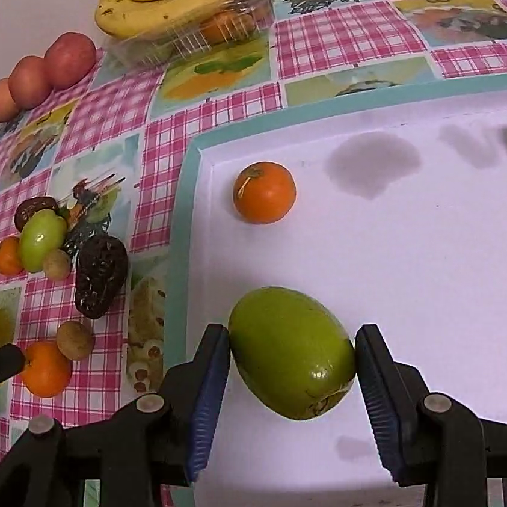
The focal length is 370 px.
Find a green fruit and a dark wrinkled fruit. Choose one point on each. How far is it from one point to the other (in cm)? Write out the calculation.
Green fruit: at (291, 348), depth ~ 11.0 cm
Dark wrinkled fruit: at (101, 261), depth ~ 21.7 cm
Gap across the image ~ 12.3 cm
Depth gap = 21.7 - 11.0 = 10.7 cm
Straight-line distance = sqrt(gap across the image**2 + depth gap**2) = sqrt(12.3**2 + 10.7**2) = 16.3 cm
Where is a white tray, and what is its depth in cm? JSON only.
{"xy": [426, 226], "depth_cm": 19.8}
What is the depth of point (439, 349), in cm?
16.6
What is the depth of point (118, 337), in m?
0.220
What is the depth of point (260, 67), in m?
0.297
